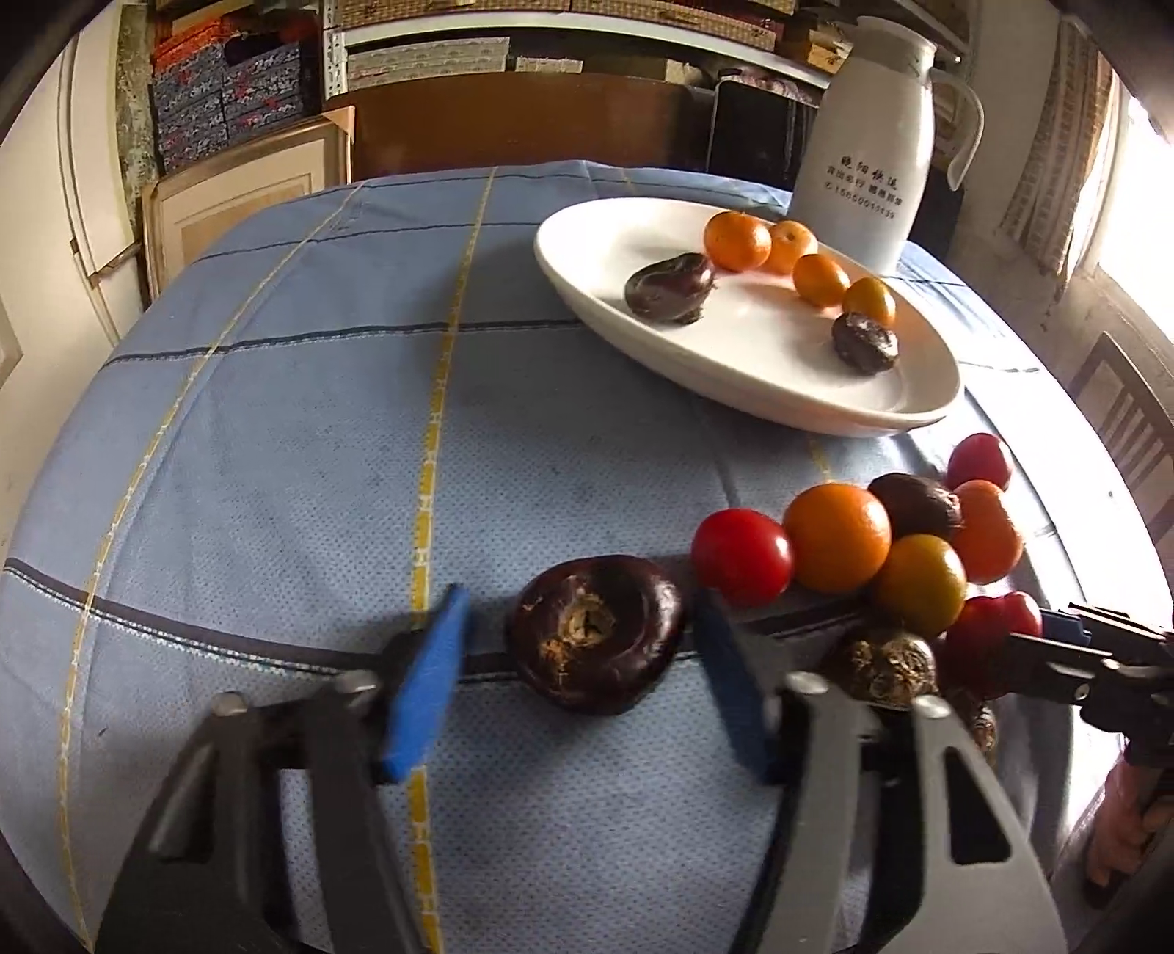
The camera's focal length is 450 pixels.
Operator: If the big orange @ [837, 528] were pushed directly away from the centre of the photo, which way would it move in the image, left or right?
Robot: right
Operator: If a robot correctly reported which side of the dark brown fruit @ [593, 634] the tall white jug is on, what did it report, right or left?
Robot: right
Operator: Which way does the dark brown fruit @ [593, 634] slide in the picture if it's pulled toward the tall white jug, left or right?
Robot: right
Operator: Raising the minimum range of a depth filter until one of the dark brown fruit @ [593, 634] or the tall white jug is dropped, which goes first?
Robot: the dark brown fruit
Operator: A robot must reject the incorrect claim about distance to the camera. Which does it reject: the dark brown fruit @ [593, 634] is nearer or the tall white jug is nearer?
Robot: the tall white jug is nearer
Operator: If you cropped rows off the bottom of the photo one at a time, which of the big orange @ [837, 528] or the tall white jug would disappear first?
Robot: the big orange
